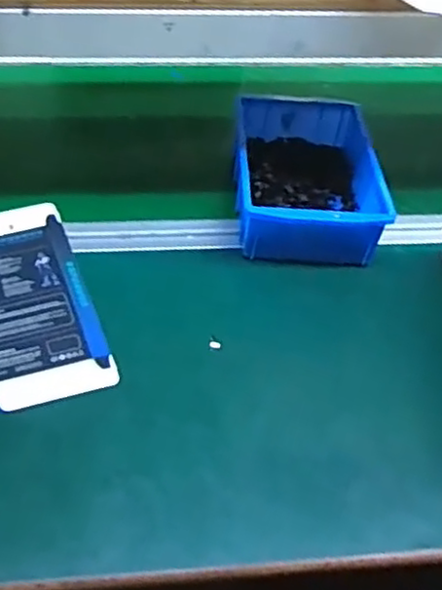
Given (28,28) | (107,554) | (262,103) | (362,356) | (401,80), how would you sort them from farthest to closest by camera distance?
(401,80), (262,103), (362,356), (28,28), (107,554)

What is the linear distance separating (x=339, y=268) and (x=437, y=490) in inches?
8.88

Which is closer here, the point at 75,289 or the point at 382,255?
the point at 75,289

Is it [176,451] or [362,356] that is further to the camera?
[362,356]

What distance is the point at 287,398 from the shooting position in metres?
0.56

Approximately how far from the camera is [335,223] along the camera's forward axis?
0.62m

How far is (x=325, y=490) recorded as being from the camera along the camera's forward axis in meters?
0.52

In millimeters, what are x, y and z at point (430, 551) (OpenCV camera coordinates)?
(139, 171, 483)

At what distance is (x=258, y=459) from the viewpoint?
51.8cm

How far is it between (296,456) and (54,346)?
0.686ft

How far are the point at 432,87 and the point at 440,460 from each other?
1.630 feet

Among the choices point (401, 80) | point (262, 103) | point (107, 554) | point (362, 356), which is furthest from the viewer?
point (401, 80)

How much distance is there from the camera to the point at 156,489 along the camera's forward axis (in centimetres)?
48.7

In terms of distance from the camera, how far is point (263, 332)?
613 mm

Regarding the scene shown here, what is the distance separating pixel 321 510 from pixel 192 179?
0.54 metres

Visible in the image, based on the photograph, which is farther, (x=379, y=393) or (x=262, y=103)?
(x=262, y=103)

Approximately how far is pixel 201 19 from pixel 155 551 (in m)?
0.39

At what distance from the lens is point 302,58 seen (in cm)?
58.6

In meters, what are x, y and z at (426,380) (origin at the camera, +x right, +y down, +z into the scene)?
(0.172, 0.071, 0.600)

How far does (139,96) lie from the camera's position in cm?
85.7

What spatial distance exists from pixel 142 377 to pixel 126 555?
134 millimetres

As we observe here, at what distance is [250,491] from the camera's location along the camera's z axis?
50.5 cm

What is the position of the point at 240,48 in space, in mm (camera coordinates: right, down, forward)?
(16, -201, 558)
